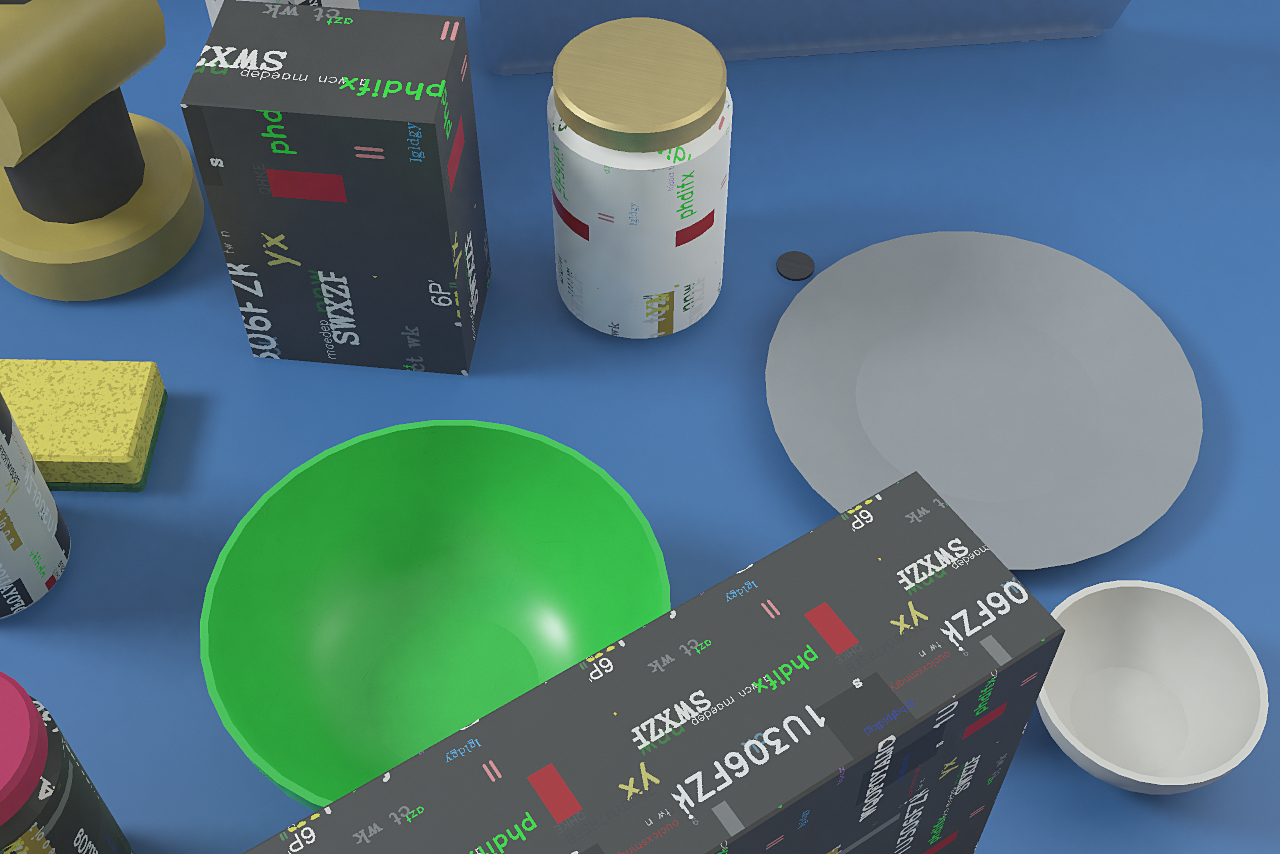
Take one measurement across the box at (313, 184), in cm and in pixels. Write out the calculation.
Physical span ≈ 13.1 cm
Endpoints: (201, 176), (483, 197)
Span in pixels = sqrt((483 - 201)^2 + (197 - 176)^2) = 283 px
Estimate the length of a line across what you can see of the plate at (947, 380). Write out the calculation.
Physical span ≈ 20.1 cm
Endpoints: (778, 323), (1195, 464)
Span in pixels = sqrt((1195 - 778)^2 + (464 - 323)^2) = 440 px
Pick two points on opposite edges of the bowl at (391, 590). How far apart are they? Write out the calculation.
Physical span ≈ 17.5 cm
Endpoints: (209, 694), (603, 470)
Span in pixels = sqrt((603 - 209)^2 + (694 - 470)^2) = 453 px
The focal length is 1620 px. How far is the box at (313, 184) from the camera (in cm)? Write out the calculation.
Distance = focal length * physical span / span in pixels = 1620 * 13.1 / 283 = 75.0 cm
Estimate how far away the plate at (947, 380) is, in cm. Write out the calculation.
Distance = focal length * physical span / span in pixels = 1620 * 20.1 / 440 = 74.0 cm
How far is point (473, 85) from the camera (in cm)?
90.7
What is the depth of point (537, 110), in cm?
89.4
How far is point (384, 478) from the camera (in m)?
0.682
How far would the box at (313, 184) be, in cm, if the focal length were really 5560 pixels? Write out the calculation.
Distance = focal length * physical span / span in pixels = 5560 * 13.1 / 283 = 257.4 cm
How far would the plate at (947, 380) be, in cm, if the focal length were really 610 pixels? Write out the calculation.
Distance = focal length * physical span / span in pixels = 610 * 20.1 / 440 = 27.9 cm
